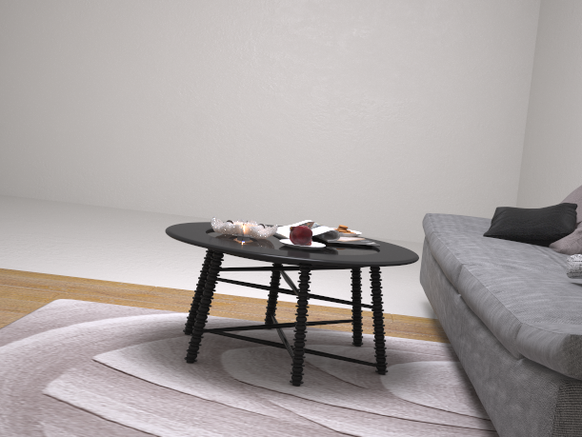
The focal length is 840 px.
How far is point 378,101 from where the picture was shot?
7811 mm

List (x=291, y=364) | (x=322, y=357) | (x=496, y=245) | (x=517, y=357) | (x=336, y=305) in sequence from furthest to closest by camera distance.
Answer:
(x=336, y=305) → (x=496, y=245) → (x=322, y=357) → (x=291, y=364) → (x=517, y=357)

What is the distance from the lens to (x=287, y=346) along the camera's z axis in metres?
3.02

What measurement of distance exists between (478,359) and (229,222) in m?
1.09

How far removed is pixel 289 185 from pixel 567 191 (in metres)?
2.76

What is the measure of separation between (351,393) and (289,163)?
5.25 metres

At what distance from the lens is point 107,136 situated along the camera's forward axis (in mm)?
8012

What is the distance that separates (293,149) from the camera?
7.90 meters

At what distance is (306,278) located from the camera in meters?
2.83

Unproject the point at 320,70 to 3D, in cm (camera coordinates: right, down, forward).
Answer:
(28, -138, 782)

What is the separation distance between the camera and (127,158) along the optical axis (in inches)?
315

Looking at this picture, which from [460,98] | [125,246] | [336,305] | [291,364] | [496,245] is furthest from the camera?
[460,98]

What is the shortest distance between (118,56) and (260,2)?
1429 mm

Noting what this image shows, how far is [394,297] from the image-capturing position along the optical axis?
15.8 ft

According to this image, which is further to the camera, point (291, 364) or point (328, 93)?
point (328, 93)

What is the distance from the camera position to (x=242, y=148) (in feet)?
26.0

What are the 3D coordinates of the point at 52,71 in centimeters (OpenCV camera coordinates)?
(-224, -139, 799)

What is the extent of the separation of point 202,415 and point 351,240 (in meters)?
1.12

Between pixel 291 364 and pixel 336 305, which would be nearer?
pixel 291 364

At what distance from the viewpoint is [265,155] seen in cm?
793

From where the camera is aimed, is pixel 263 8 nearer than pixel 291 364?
No

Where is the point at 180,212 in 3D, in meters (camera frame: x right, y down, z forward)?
(-1.04, -0.06, 8.03)

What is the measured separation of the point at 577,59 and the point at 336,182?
8.51ft
